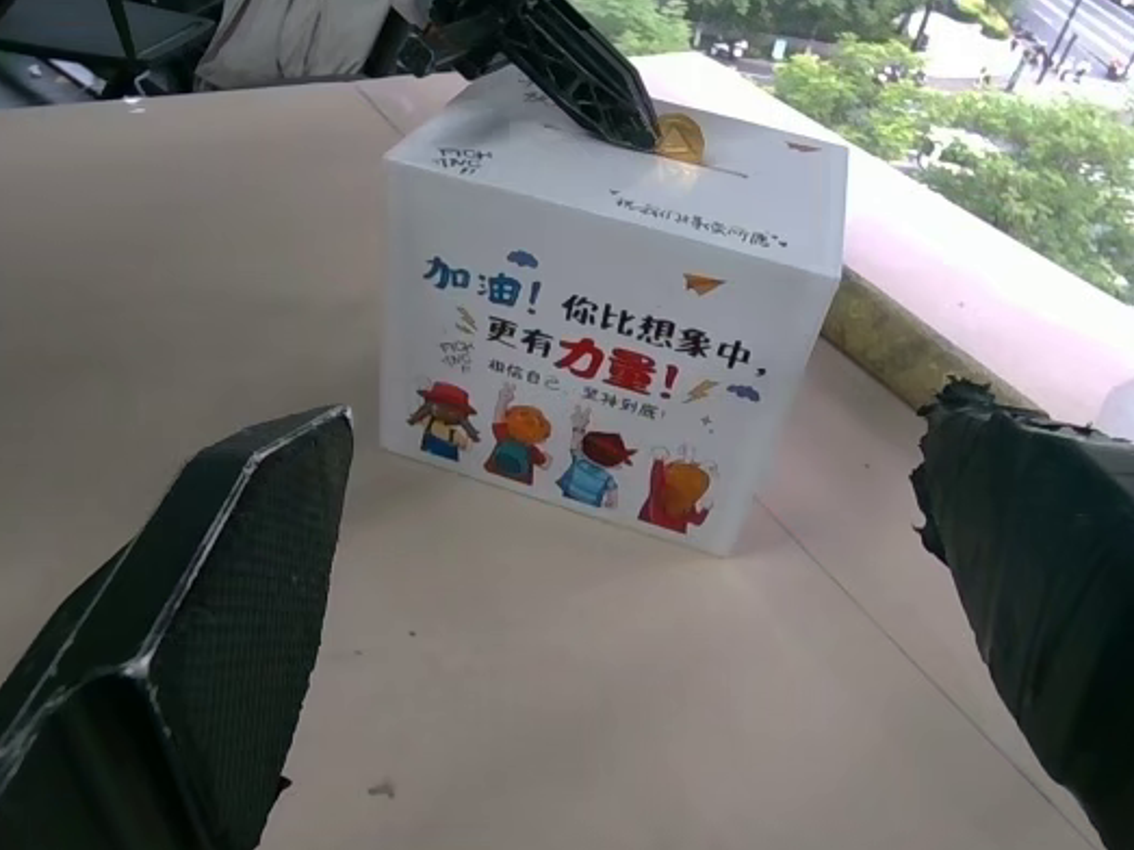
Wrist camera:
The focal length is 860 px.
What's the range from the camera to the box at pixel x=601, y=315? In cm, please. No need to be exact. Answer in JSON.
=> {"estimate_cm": 31}
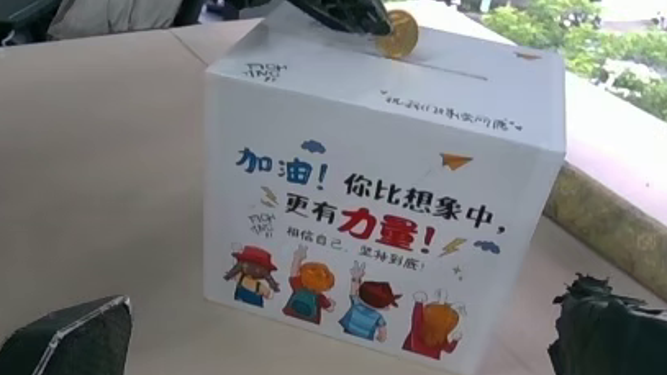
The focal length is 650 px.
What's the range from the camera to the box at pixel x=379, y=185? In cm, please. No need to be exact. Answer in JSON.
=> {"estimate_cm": 30}
